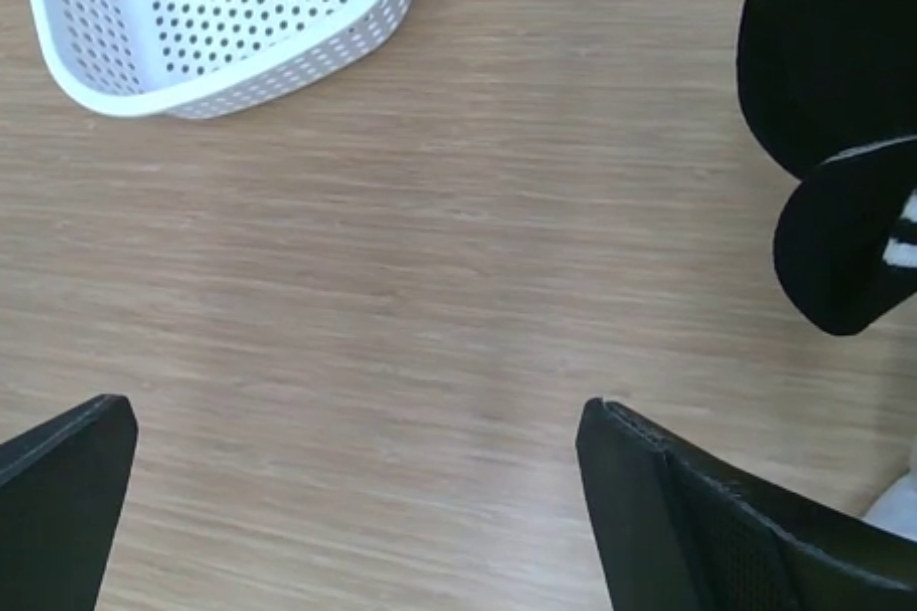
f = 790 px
- To extend this photo's scene beyond the black sock at <875, 11>, continuing away from the gripper, should I add canvas on the left or right edge?
- Right.
- Which half of the picture (right or left) would you mask so that the black sock at <875, 11> disappears?
- Right.
